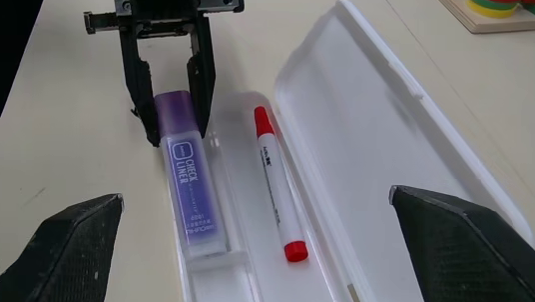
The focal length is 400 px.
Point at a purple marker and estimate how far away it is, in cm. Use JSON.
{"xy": [200, 225], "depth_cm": 22.8}
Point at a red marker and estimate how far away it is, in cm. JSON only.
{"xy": [290, 233], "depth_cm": 24.1}
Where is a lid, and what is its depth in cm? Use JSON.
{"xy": [363, 130], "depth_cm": 22.5}
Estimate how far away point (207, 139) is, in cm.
29.5
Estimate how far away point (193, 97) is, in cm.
26.5
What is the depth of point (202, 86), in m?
0.252
